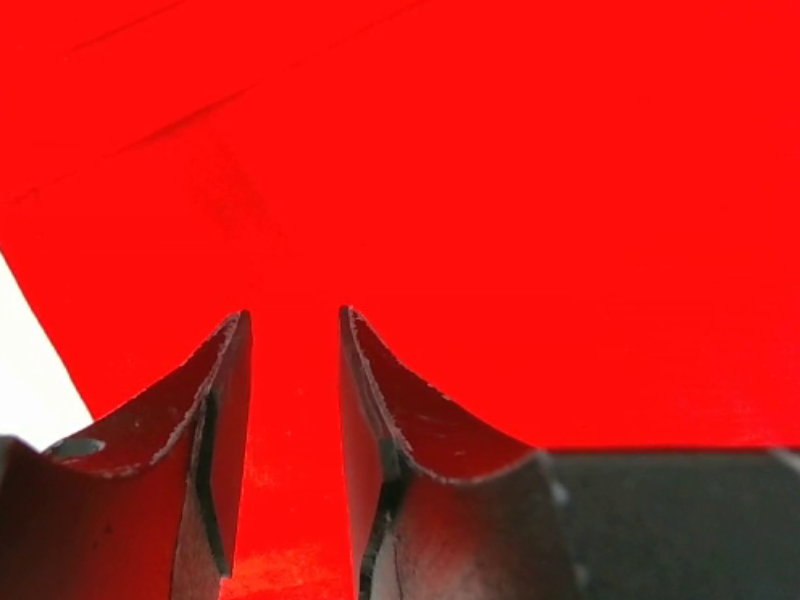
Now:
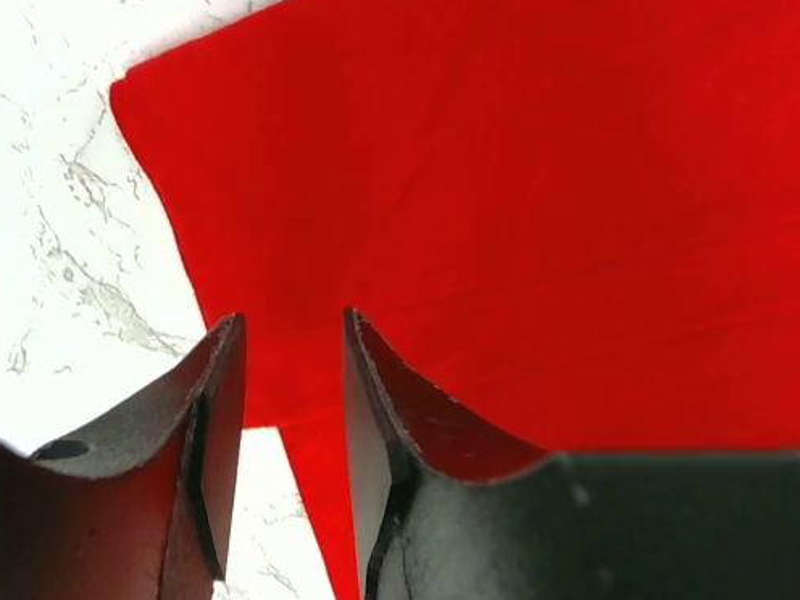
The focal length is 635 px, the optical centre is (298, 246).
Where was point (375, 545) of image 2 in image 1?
on the gripper
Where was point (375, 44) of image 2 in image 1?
out of view
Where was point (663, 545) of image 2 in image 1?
on the gripper
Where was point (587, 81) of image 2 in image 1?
out of view
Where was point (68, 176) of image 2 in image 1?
out of view
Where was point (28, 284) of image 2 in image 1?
out of view
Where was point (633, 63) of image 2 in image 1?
out of view
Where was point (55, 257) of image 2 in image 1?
out of view
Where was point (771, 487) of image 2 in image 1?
on the gripper
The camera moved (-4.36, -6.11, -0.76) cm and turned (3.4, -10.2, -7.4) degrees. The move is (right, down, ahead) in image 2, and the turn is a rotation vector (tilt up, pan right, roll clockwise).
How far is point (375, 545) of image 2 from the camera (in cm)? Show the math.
Match in image 1: it moves with the camera, so can't triangulate
Depth ~ 8.3 cm
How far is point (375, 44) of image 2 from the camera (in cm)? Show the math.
Match in image 1: out of view, so can't triangulate
Depth ~ 15.6 cm
